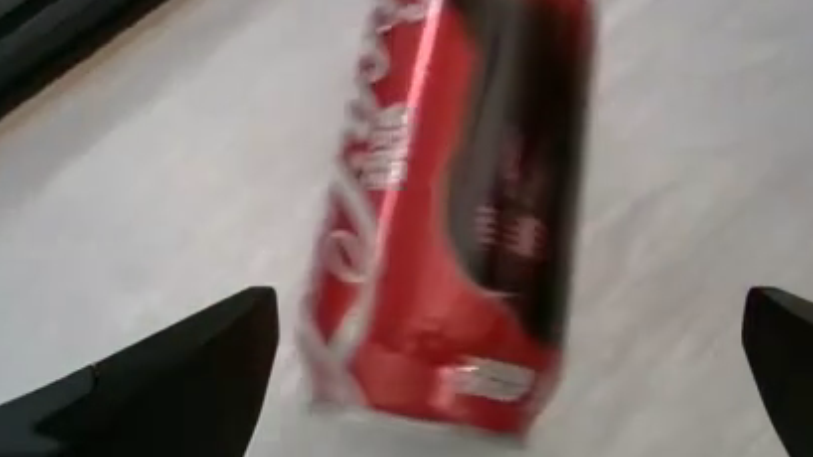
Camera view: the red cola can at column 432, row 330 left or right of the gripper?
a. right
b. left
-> b. left
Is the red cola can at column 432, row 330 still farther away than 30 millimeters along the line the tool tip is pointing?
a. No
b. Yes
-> a. No
